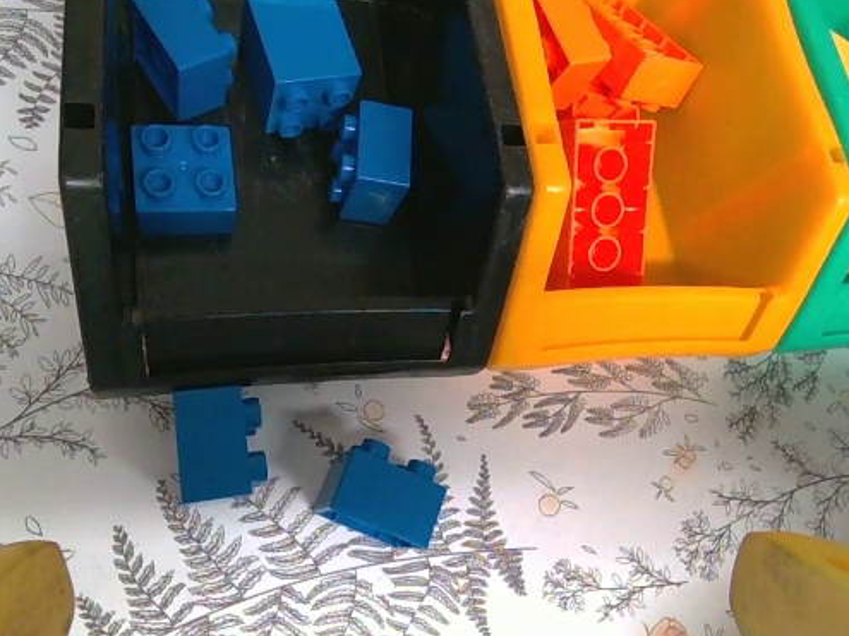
(1) Depth to the green bin at [846, 312], please.
Solution: Approximately 25.5 cm.
(2) If the hand keeps moving straight where it points, how far until the fingertips are level with the black bin at [282, 340]?
Solution: Approximately 10.2 cm.
(3) how far the orange-yellow bin at [642, 330] from gripper fingers
Solution: Approximately 16.6 cm.
(4) What side-to-side motion aligns the claw with the green bin at [846, 312]?
Solution: Right by 17.4 cm.
(5) Would you say the black bin at [282, 340] is left or right of the gripper?
Solution: Left.
